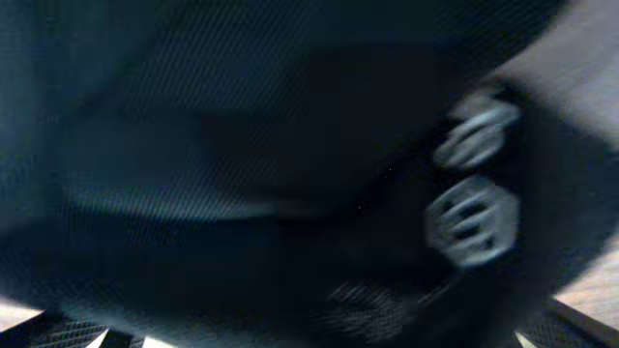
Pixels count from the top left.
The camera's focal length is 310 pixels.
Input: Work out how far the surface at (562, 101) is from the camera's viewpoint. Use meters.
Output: 0.068m from the camera.
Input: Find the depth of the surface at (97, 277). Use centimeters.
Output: About 7.1cm from the camera.
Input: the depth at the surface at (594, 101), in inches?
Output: Somewhere near 2.7in.
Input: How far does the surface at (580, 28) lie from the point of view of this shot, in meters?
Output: The depth is 0.060m.
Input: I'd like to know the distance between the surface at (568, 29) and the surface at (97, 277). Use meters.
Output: Around 0.112m.
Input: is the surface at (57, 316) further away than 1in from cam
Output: Yes
